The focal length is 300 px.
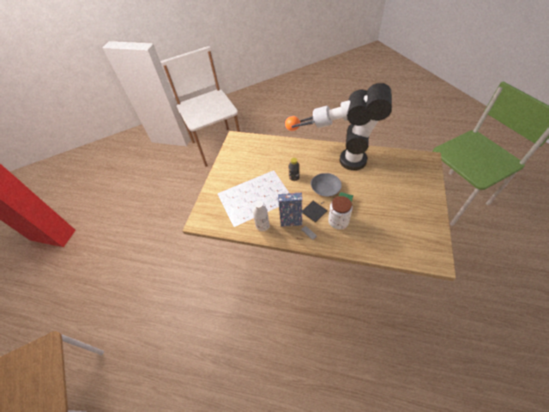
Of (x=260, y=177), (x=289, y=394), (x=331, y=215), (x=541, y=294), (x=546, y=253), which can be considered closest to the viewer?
(x=331, y=215)

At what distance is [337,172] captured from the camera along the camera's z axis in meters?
1.464

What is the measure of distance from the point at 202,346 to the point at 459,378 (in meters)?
1.524

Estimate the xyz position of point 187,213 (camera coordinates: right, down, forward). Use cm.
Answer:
(-73.5, 6.2, 255.3)

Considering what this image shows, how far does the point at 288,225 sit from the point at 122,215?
1.882 m

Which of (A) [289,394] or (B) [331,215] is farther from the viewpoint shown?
(A) [289,394]

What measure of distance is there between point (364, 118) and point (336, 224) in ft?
1.462

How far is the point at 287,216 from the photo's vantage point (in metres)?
1.242

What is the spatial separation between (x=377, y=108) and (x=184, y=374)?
1.813m

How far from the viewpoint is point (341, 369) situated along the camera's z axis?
5.874 ft

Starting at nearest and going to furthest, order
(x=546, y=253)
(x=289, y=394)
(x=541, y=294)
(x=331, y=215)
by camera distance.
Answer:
(x=331, y=215)
(x=289, y=394)
(x=541, y=294)
(x=546, y=253)

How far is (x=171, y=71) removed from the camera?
8.120ft

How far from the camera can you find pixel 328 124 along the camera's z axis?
130.3cm

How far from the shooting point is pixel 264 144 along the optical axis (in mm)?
1615

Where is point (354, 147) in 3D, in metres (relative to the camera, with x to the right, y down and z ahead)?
(0.359, -0.263, 1.352)

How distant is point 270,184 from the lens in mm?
1445

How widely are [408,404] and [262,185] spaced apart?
1453 mm

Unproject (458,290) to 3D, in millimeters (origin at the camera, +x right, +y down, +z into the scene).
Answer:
(1227, 564, 2016)

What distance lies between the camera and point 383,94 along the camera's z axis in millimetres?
1156

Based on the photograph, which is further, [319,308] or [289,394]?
[319,308]

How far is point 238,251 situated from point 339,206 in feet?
4.208

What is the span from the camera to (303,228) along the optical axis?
127.3 centimetres
